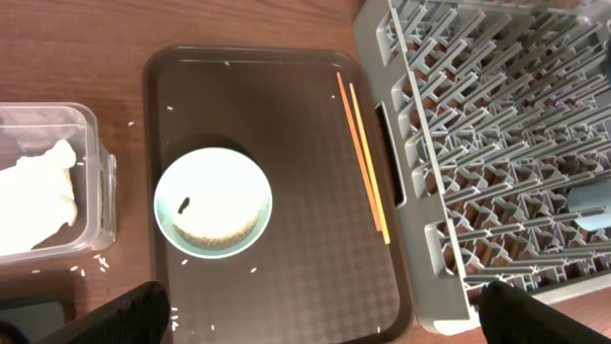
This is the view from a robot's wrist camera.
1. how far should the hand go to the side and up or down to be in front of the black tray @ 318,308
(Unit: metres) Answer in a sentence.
Centering the claw on the black tray means moving it 0.01 m to the left and 0.24 m down.
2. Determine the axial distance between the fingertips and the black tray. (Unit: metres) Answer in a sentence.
The approach depth from the fingertips to the black tray is about 0.22 m.
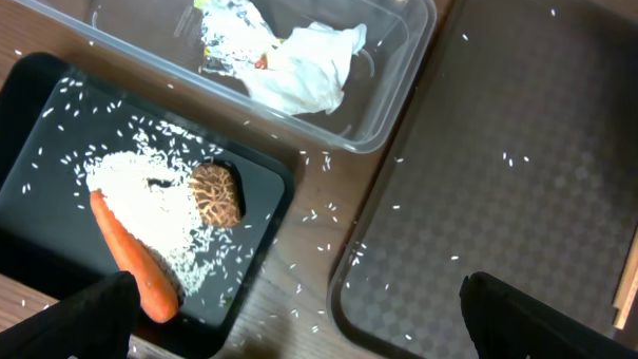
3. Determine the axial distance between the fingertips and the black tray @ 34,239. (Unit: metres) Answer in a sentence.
The approach depth from the fingertips to the black tray @ 34,239 is about 0.19 m.
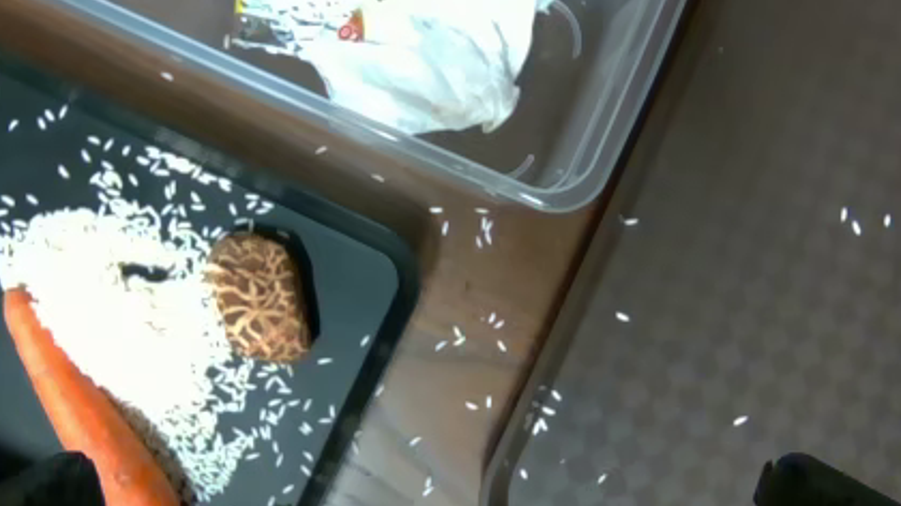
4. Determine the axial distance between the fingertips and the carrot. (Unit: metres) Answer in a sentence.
The approach depth from the fingertips to the carrot is about 0.17 m.
